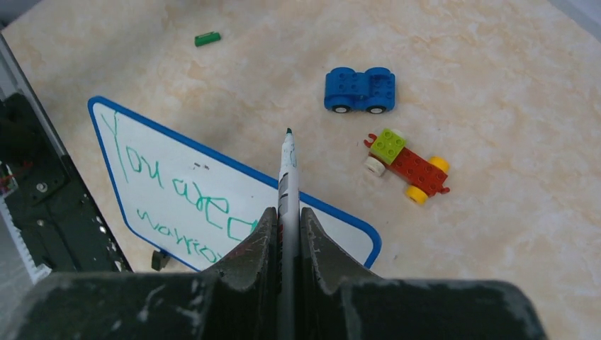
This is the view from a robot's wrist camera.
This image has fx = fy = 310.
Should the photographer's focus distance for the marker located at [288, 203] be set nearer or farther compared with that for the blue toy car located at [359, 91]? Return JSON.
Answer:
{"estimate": "nearer"}
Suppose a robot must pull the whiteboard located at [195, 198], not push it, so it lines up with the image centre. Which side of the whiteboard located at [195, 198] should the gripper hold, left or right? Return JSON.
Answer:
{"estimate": "right"}
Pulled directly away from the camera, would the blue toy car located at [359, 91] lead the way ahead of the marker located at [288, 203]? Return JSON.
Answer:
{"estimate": "yes"}
